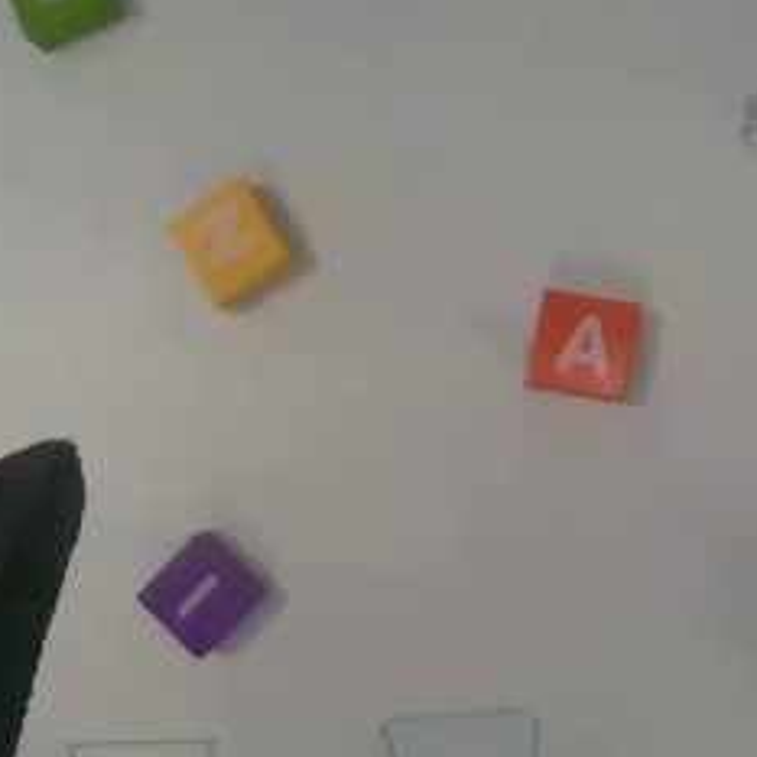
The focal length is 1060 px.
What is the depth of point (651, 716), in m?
0.34
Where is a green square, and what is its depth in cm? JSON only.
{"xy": [79, 14], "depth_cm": 33.0}
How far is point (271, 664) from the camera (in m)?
0.35
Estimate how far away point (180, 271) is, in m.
0.35
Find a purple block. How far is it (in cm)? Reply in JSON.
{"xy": [203, 592], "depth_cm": 33.9}
